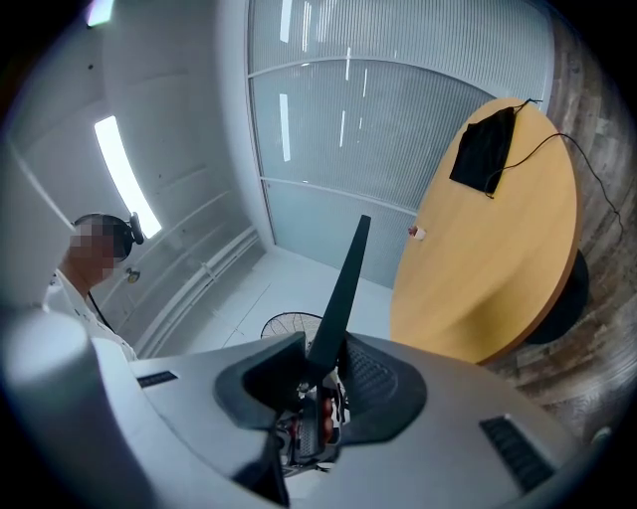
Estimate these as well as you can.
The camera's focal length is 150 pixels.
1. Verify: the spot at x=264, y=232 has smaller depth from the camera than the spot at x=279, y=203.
No
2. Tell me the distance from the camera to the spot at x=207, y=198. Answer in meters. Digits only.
2.02
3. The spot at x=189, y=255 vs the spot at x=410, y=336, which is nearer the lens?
spot at x=410, y=336
